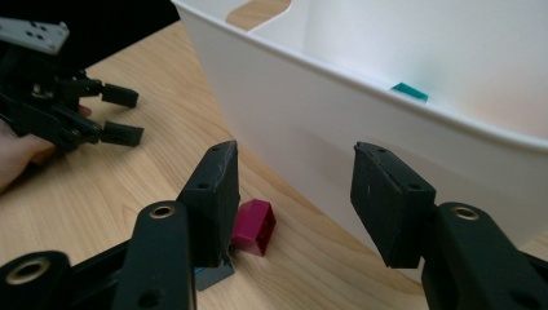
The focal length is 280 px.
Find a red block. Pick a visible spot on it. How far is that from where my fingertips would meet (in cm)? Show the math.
Where the fingertips would meet: pixel (295, 171), depth ~ 11.2 cm
Red block: pixel (256, 220), depth ~ 20.1 cm
Forward = object depth - fingertip depth = 20.1 - 11.2 = 8.9 cm
Right of the fingertips ~ -2.1 cm
Down from the fingertips ~ 4.0 cm
Total distance = sqrt(forward**2 + right**2 + down**2) = sqrt(8.9**2 + (-2.1)**2 + 4.0**2) = 10.0 cm
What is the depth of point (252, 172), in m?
0.270
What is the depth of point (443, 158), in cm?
9.5
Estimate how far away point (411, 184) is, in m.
0.073
